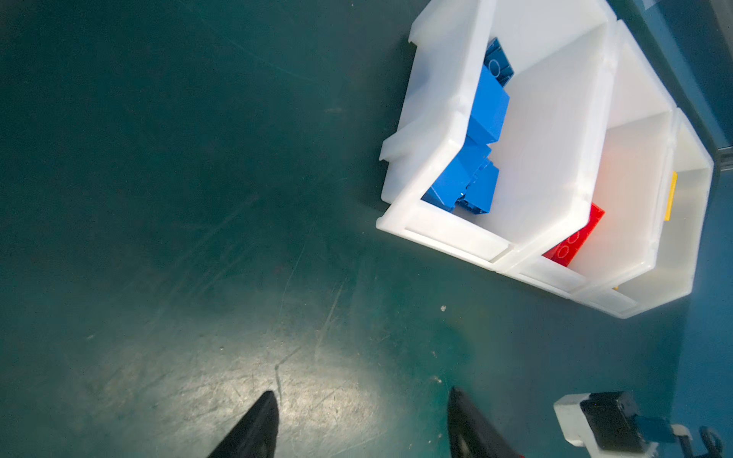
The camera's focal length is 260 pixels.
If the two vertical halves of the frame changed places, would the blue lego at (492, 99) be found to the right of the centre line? no
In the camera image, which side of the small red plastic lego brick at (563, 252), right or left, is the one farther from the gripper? right
